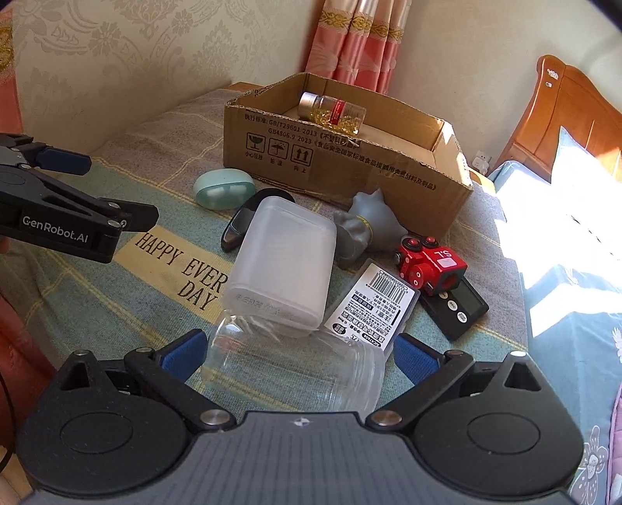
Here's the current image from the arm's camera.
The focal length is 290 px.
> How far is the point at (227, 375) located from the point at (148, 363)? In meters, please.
0.101 meters
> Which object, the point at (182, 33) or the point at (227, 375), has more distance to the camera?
The point at (182, 33)
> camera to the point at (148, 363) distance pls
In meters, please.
0.078 meters
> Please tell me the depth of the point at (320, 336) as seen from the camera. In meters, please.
0.199 meters
